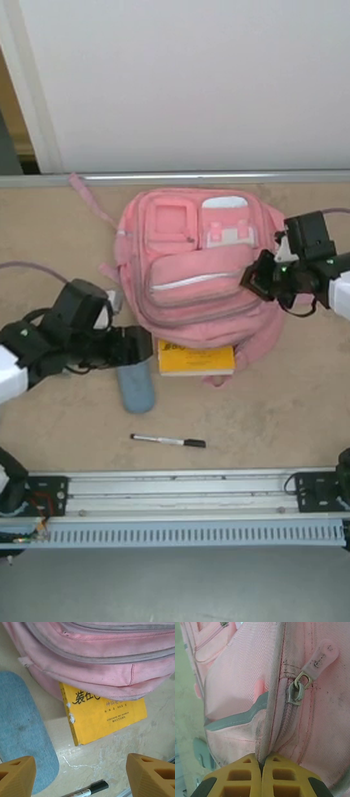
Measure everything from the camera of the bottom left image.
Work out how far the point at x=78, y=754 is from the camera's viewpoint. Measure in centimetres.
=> 24.8 centimetres.
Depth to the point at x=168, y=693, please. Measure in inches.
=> 16.5 inches.
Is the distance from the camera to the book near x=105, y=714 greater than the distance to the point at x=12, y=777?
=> Yes.
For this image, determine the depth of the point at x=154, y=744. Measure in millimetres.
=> 385 millimetres.
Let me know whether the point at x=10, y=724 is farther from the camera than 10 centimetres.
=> Yes.
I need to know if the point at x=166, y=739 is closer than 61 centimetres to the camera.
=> Yes.
